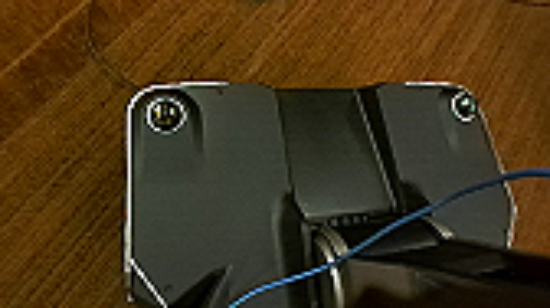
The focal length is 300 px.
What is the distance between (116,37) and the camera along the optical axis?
0.709m

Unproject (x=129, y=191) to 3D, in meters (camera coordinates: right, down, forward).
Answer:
(-0.191, 0.049, 0.391)

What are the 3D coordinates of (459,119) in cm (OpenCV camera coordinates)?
(35.3, -6.6, 56.5)

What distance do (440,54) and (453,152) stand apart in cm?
57.0

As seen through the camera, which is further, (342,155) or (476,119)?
(476,119)

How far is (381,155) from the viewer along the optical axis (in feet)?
1.725

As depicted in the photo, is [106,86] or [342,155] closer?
[342,155]

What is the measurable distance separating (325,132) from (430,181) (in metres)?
0.199

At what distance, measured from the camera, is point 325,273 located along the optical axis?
33.6 centimetres

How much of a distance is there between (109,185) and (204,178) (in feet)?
1.180

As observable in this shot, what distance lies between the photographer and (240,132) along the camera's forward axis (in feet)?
1.450

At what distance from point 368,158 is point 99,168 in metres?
0.565

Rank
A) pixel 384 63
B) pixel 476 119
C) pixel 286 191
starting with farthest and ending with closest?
pixel 384 63 > pixel 476 119 > pixel 286 191

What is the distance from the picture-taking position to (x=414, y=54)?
0.935 m

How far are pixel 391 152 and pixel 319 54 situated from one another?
44.2cm

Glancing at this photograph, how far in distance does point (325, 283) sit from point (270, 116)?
0.248 meters

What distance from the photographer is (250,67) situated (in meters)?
0.782

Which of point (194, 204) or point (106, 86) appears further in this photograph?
point (106, 86)

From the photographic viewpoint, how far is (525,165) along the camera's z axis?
983 mm

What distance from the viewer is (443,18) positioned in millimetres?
988

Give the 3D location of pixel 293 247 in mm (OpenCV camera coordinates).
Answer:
(25, 126, 403)

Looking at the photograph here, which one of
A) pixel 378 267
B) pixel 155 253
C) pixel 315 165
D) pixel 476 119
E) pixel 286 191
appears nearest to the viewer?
pixel 378 267

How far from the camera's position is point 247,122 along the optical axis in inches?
17.67
